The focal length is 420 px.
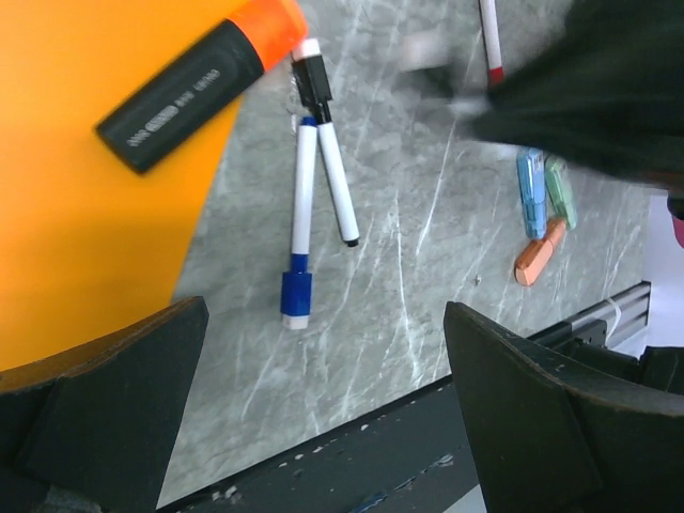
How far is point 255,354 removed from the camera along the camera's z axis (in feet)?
0.735

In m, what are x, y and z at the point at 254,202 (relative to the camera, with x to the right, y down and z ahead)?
(-0.043, -0.029, 0.211)

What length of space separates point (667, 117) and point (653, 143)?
0.049 ft

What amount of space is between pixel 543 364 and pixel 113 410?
0.305ft

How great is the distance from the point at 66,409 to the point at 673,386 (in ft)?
1.490

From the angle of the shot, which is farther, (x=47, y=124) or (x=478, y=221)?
(x=478, y=221)

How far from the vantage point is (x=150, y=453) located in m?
0.107

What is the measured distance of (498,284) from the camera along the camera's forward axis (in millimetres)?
366

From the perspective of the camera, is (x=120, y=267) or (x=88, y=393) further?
(x=120, y=267)

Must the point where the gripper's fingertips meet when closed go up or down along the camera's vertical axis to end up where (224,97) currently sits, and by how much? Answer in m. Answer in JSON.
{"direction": "up", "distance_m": 0.087}

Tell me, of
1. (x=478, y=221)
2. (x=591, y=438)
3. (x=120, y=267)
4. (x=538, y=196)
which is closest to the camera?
(x=591, y=438)

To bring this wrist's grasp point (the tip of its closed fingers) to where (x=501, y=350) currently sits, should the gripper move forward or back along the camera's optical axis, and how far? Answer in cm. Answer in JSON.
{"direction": "back", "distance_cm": 5.2}

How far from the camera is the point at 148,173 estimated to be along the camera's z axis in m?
0.177

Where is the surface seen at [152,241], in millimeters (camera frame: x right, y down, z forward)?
(-82, -8, 182)

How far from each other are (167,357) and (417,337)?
0.715 ft

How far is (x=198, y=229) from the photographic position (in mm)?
196

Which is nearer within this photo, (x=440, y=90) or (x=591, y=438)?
(x=591, y=438)

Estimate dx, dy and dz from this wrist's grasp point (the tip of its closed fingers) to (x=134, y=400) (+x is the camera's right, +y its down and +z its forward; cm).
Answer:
(-4.3, 1.6, -5.0)

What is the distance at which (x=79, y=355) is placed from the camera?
0.090m

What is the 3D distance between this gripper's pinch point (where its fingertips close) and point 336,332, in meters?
0.112

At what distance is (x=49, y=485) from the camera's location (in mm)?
72

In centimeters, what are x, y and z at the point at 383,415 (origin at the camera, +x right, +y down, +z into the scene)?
(3.0, 11.0, 29.4)

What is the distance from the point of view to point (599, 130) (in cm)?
16.5

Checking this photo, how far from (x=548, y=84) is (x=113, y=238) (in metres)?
0.182

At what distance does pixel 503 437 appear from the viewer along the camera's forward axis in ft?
0.312

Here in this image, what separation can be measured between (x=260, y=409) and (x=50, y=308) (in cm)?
11.7

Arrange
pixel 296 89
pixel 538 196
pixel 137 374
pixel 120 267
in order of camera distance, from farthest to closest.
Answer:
1. pixel 538 196
2. pixel 296 89
3. pixel 120 267
4. pixel 137 374
